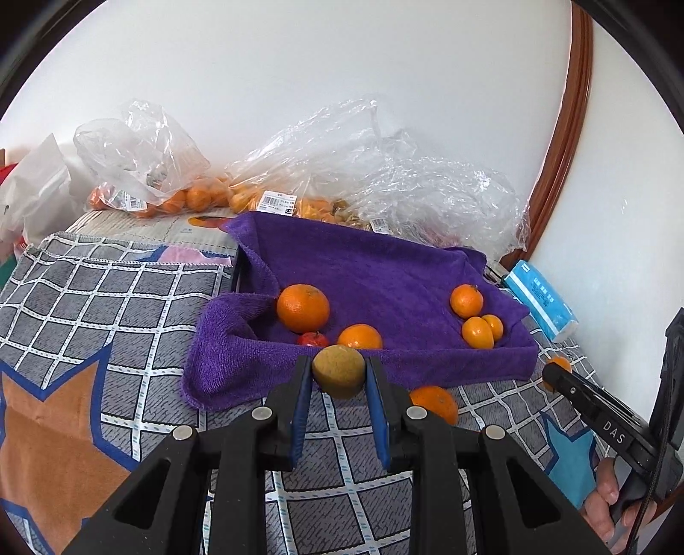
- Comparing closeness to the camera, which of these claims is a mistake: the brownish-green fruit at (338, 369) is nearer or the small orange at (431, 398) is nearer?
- the small orange is nearer
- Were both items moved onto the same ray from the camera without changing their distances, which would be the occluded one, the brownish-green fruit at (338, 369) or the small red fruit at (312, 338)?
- the small red fruit
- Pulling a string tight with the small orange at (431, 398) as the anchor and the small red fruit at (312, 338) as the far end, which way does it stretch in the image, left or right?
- left
